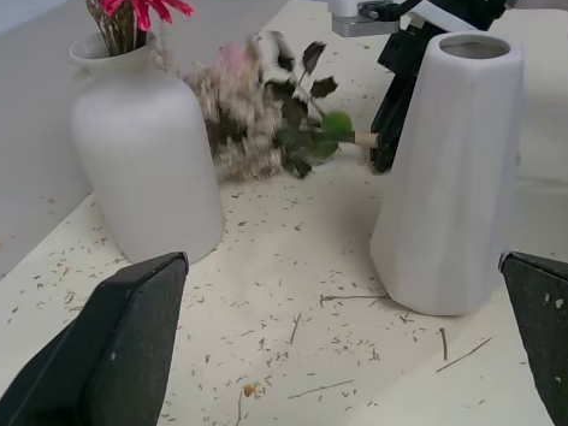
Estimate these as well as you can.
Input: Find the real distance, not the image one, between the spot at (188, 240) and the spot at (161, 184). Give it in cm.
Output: roughly 4.4cm
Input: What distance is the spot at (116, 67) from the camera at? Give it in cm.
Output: Approximately 24.5cm.
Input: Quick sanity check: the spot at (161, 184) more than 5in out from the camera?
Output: Yes.
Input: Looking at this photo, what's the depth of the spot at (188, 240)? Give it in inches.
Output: About 11.7in from the camera.
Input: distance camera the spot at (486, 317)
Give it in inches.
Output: Depth: 10.1in.
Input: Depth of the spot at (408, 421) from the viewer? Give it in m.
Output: About 0.216m.
